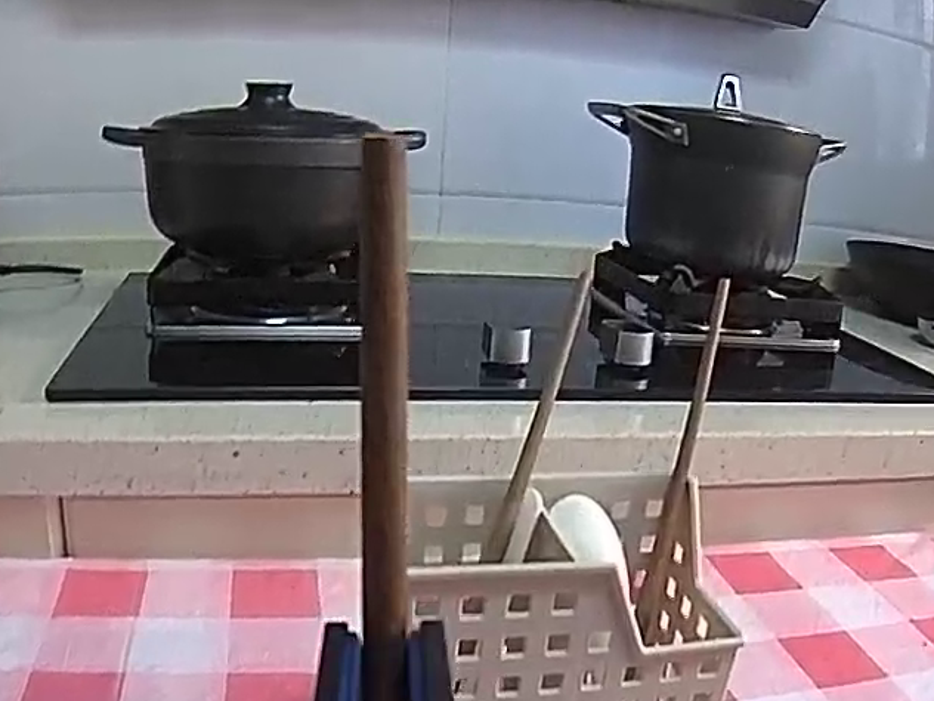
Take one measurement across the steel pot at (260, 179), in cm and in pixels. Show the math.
Real size ≈ 13.9 cm
Opposite edges: (241, 104), (241, 261)
Size in the image = 261 - 104 = 157 px
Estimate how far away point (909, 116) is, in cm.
117.3
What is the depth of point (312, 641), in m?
0.530
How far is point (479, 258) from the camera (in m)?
1.132
